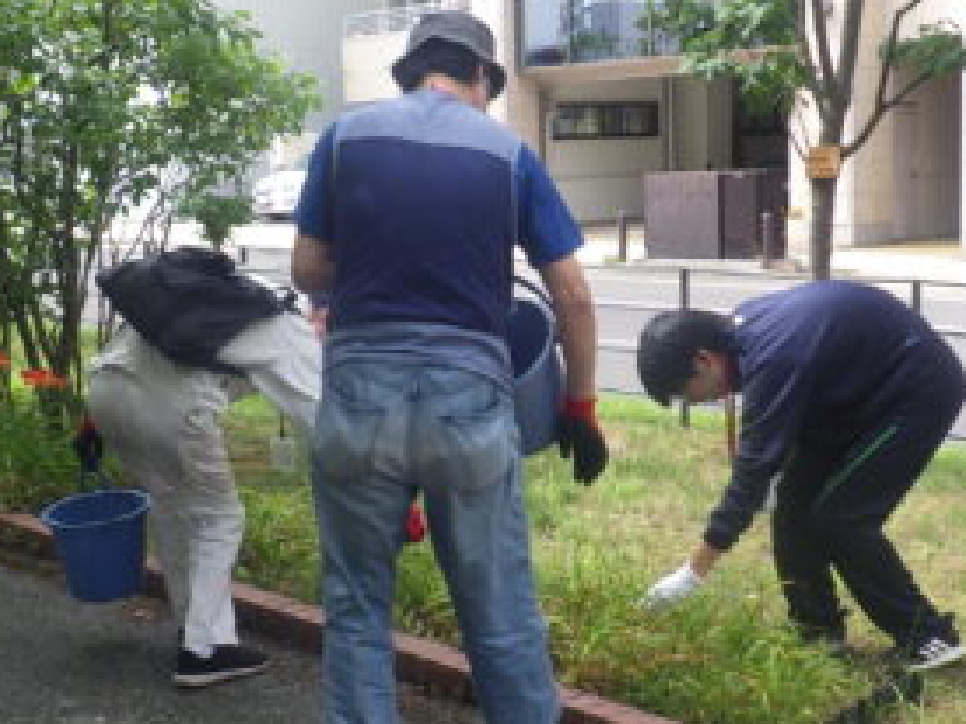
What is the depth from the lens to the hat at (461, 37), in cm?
343.5
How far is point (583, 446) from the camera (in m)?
3.495
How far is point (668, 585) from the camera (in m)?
4.057
